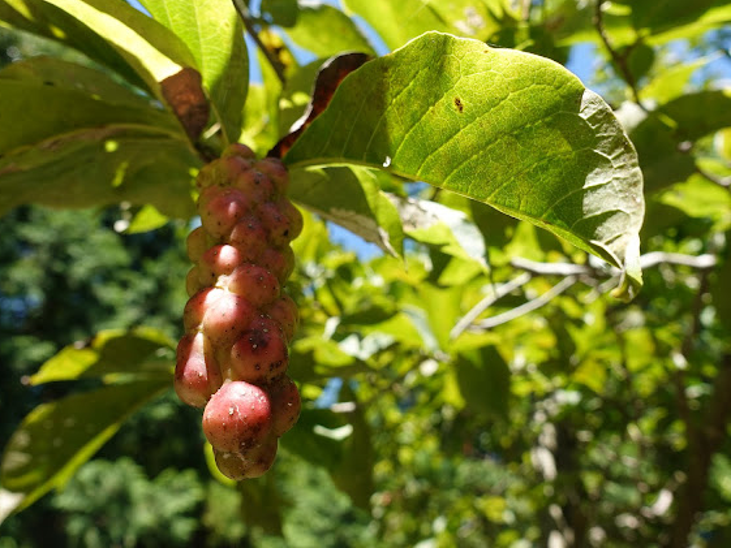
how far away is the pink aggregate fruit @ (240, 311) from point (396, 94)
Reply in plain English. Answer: About 7.3 cm apart.
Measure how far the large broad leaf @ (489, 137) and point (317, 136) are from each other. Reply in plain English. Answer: Roughly 5.8 cm.
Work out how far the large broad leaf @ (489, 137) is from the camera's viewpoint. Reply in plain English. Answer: About 23.5 cm from the camera.
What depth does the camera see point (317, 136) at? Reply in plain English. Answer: Maybe 26.8 cm.
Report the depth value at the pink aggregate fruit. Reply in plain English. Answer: Maybe 22.5 cm.
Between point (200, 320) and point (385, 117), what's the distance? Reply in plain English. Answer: Around 7.5 cm, point to point.
